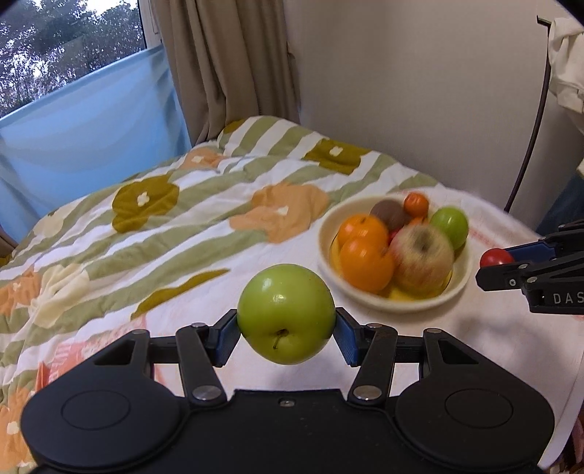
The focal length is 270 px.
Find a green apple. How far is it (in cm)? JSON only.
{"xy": [285, 314], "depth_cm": 12.1}
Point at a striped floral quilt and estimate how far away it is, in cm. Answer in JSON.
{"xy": [164, 226], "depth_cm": 72.2}
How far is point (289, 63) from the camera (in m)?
1.20
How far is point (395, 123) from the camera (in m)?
0.97
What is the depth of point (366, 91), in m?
0.98
